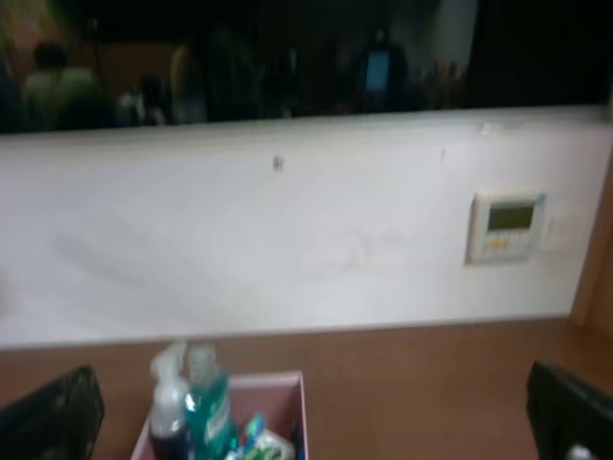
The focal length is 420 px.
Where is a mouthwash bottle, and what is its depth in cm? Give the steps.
Location: (207, 408)
Endpoints: (184, 410), (230, 403)
Apparent size = √((230 − 184)² + (410 − 403)²) = 47 px
Real size ≈ 5.9 cm
Depth = focal length × real size / apparent size = 420 × 5.9 / 47 = 52.7 cm
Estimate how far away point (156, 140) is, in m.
0.688
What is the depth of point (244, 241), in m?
0.758
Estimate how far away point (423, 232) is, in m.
0.763
